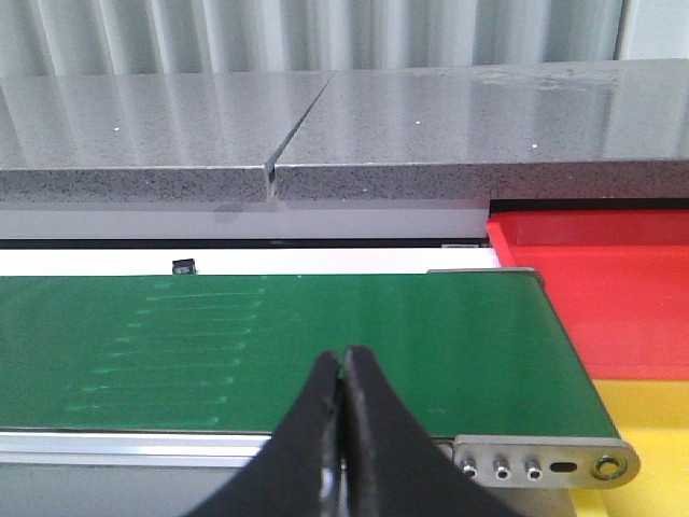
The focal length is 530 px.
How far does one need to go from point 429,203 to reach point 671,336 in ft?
0.767

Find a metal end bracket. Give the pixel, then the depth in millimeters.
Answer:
(538,462), 237 millimeters

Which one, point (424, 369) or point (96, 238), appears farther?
point (96, 238)

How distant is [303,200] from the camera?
536mm

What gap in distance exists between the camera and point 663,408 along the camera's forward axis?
324 mm

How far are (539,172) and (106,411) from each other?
0.411 meters

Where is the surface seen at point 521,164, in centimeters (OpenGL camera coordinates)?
(16.9, 7.6, -49.7)

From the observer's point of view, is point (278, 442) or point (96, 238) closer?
point (278, 442)

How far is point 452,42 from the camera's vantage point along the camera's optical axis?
101.0 cm

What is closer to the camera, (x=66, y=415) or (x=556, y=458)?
(x=556, y=458)

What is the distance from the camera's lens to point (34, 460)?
0.862 feet

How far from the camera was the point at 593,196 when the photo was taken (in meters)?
0.506

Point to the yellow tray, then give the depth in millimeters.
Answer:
(646, 432), 324 millimeters

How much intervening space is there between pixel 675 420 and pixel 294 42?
93.8cm

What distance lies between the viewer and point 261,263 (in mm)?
541

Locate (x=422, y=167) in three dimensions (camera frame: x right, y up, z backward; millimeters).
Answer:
(78, 75, -508)

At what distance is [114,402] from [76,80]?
38.45 inches

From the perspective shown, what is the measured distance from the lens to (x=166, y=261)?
0.554 m

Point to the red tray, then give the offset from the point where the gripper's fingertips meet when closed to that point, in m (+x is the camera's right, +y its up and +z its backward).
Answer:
[603, 292], offset (0.226, -0.009, -0.350)

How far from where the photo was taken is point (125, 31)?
3.533 feet
